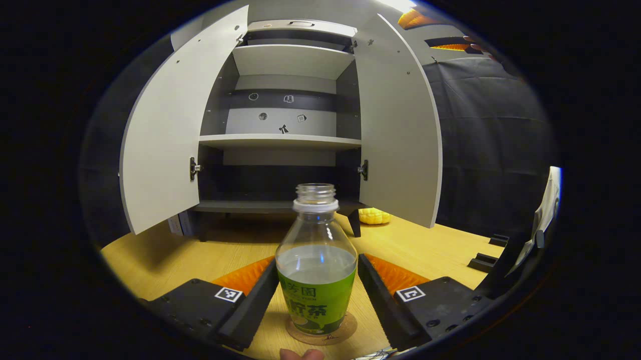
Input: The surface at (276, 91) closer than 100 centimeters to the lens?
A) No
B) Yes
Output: B
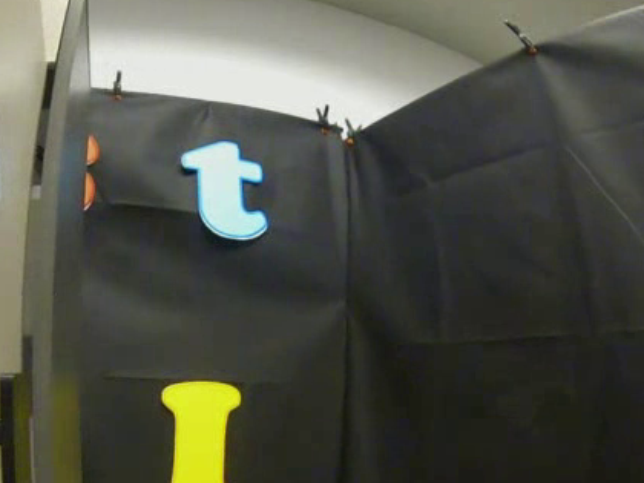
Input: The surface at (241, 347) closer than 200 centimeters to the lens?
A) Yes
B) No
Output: A
